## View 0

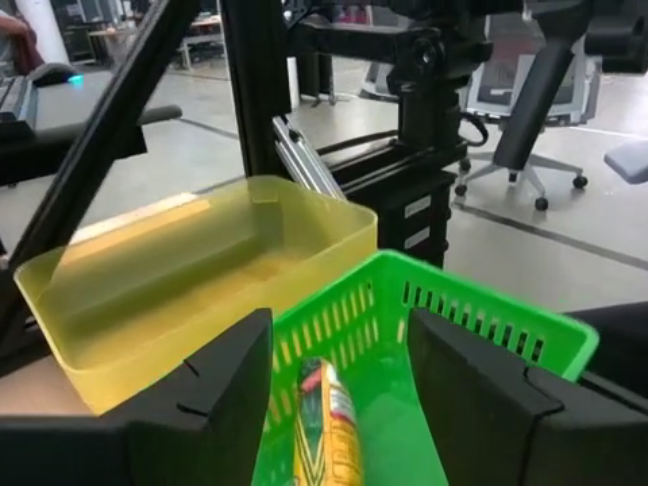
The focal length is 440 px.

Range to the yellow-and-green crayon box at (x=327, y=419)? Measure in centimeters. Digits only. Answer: 18.1
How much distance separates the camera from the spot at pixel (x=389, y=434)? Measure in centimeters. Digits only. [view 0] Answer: 21.4
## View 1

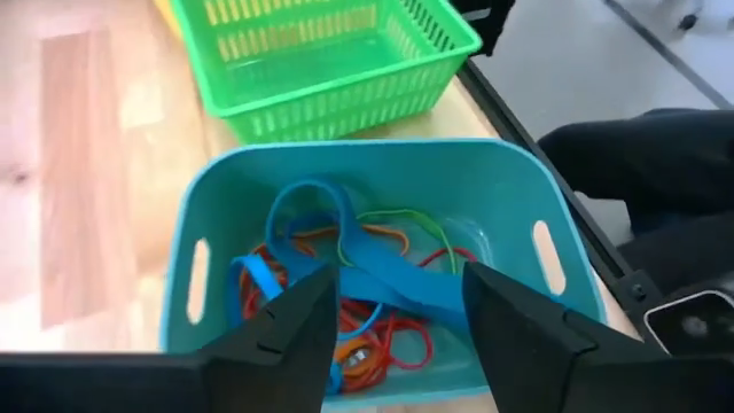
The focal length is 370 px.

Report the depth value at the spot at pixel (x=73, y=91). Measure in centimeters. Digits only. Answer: 24.2
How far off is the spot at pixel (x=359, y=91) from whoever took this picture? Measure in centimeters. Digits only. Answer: 19.7
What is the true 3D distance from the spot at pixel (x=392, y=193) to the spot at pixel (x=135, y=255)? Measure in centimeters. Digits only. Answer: 13.7
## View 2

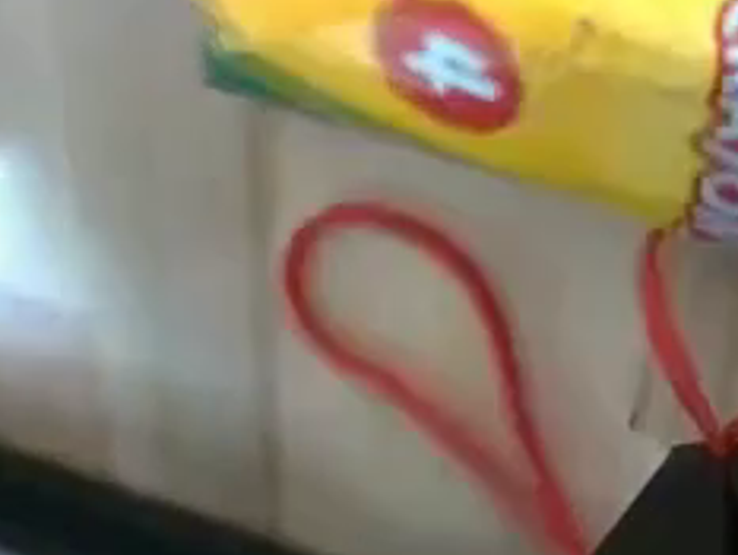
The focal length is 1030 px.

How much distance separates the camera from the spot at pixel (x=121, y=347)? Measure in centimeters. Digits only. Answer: 17.0
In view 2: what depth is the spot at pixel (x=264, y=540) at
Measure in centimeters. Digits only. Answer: 17.4
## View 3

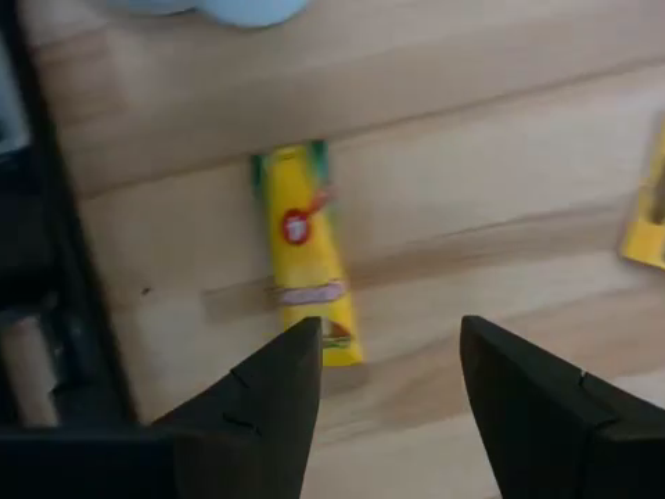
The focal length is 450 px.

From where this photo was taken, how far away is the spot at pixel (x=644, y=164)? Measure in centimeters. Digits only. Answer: 20.0
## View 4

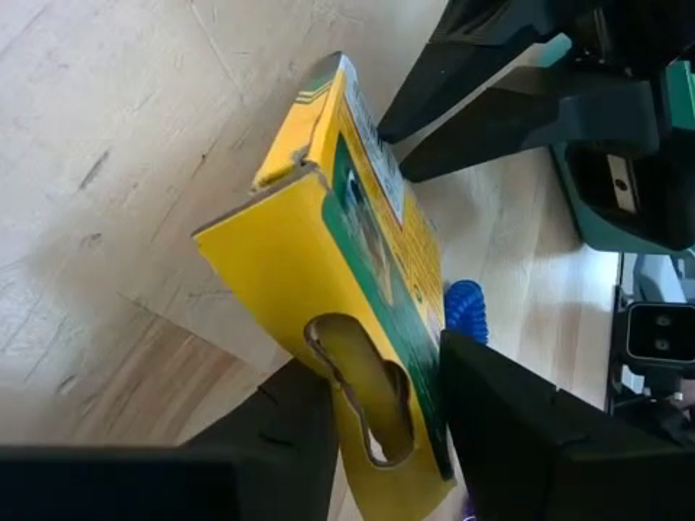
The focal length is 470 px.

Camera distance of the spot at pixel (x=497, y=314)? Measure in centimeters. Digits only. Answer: 21.2
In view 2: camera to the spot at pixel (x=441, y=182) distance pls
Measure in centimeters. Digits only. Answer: 12.8
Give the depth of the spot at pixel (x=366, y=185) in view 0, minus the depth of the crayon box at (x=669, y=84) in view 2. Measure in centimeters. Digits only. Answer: 35.1
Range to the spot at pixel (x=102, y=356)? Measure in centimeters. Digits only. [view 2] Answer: 17.4
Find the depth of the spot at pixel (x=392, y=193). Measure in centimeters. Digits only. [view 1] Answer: 19.0
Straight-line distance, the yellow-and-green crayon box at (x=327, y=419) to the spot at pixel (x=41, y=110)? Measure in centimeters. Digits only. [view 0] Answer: 69.9
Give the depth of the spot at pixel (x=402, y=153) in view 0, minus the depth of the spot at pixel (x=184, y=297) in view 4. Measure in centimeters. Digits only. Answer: 40.4
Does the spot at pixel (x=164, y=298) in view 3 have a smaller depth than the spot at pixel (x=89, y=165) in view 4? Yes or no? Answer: No.
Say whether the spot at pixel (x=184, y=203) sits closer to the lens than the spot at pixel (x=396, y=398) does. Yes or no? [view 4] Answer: No.
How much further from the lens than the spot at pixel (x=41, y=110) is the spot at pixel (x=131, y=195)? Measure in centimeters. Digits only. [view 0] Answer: 182.0
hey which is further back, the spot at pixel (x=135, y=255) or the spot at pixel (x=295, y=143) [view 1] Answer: spot at pixel (x=135, y=255)
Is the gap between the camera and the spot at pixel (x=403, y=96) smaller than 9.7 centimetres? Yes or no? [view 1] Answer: No.
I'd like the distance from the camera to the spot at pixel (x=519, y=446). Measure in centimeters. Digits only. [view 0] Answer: 6.4
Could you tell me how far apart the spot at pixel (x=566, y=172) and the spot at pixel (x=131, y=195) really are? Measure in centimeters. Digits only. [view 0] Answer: 249.8
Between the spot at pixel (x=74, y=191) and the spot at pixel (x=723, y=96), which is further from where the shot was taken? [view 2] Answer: spot at pixel (x=74, y=191)
